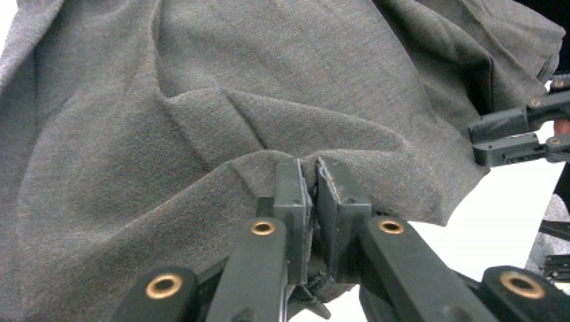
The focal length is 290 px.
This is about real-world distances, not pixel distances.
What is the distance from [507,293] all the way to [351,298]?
166 millimetres

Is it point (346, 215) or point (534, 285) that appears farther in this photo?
point (346, 215)

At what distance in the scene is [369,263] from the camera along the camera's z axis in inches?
2.68

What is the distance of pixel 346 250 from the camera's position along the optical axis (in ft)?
0.26

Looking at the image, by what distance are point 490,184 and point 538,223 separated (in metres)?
0.06

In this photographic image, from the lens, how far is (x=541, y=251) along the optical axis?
48.57 inches

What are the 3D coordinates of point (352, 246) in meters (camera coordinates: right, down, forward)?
(0.018, 0.023, 0.079)

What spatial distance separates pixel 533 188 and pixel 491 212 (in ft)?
0.25

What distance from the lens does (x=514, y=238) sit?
0.27m

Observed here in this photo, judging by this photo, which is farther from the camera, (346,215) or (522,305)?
(346,215)

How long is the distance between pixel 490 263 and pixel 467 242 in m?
0.03

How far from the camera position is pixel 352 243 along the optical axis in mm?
79

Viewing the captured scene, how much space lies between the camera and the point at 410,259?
2.35 inches

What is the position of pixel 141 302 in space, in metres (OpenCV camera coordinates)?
(-0.026, 0.026, 0.053)

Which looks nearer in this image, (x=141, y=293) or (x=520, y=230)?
(x=141, y=293)

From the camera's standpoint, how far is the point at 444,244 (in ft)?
0.81

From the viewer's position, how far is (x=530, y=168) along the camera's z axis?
1.055ft
